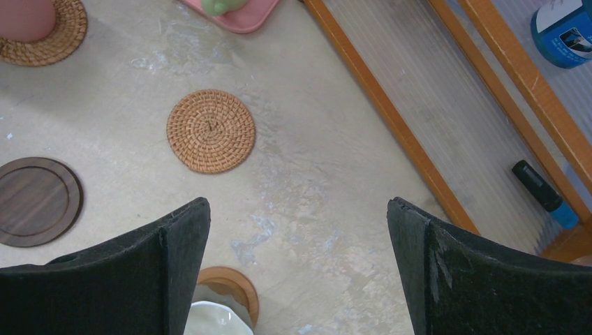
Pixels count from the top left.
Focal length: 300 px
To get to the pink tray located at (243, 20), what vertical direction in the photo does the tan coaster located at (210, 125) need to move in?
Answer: Up.
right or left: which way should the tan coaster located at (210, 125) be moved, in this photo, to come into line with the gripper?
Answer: Right.
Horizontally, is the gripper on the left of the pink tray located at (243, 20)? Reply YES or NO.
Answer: NO.
